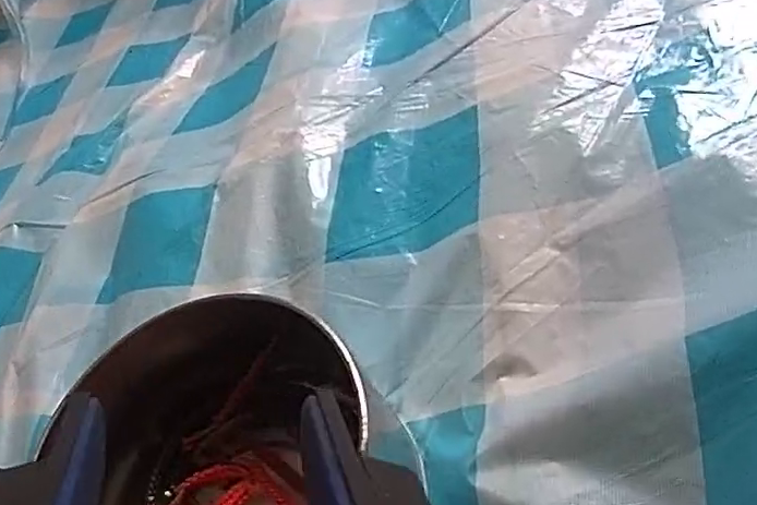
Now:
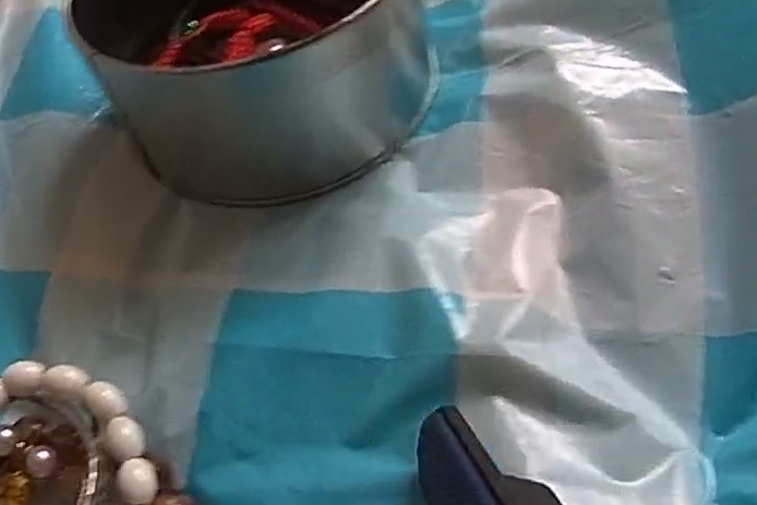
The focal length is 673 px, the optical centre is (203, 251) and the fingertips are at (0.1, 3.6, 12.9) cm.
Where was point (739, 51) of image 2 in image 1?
out of view
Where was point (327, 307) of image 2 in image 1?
out of view
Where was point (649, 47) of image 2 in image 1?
[670, 491]
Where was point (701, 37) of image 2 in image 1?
[736, 472]
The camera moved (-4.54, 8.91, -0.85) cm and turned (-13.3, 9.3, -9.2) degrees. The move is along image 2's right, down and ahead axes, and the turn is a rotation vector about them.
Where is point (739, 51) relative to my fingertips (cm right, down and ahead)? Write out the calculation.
Same point in image 1: out of view, so can't triangulate
Depth ~ 12.0 cm
Right of the camera ~ 13.1 cm
Down from the camera ~ -4.9 cm
Offset = (right, down, depth) - fingertips = (13.1, -4.9, 12.0) - (0.1, 3.6, 12.9) = (13.0, -8.5, -0.9) cm
Would the fingertips close on that exact spot? no
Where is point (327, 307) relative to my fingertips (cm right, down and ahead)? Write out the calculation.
Same point in image 1: out of view, so can't triangulate
Depth ~ 14.5 cm
Right of the camera = (x - centre x) * depth / focal length = (327 - 203) * 14.5 / 673 = 2.7 cm
Down from the camera = (y - centre y) * depth / focal length = (307 - 251) * 14.5 / 673 = 1.2 cm
Offset = (right, down, depth) - fingertips = (2.7, 1.2, 14.5) - (0.1, 3.6, 12.9) = (2.6, -2.4, 1.6) cm
Would the fingertips close on that exact spot? no
